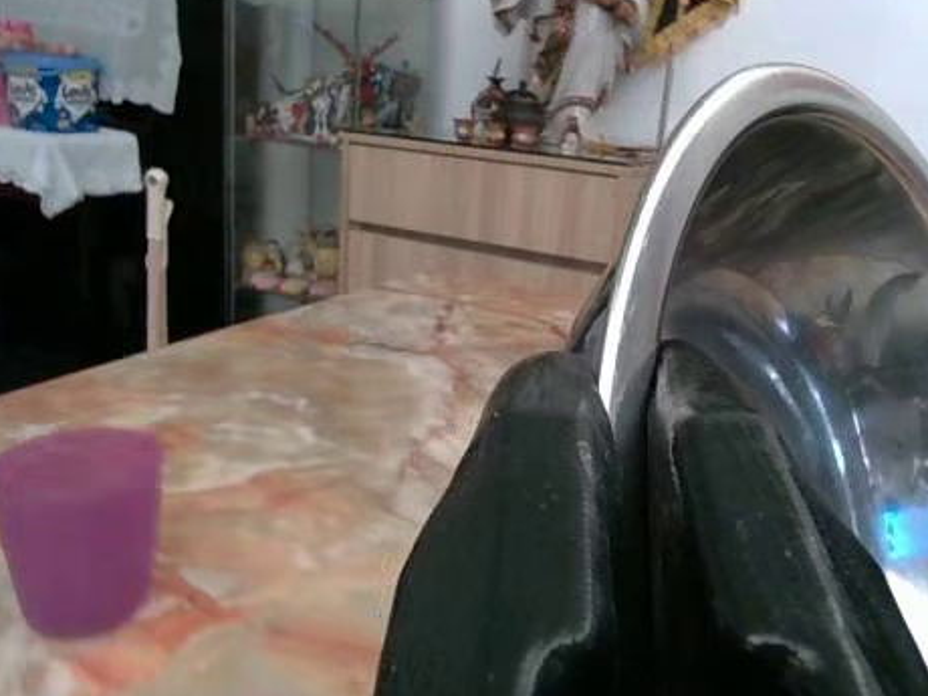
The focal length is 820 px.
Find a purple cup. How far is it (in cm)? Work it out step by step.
Position in the image: (81, 531)
Endpoints: (74, 428), (74, 638)
Size in pixels = 638 - 428 = 210 px
Physical size ~ 9.7 cm
Depth = focal length * physical size / size in pixels = 820 * 9.7 / 210 = 37.9 cm
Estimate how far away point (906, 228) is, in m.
0.19
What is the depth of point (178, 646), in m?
0.38
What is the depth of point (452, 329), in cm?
90.5
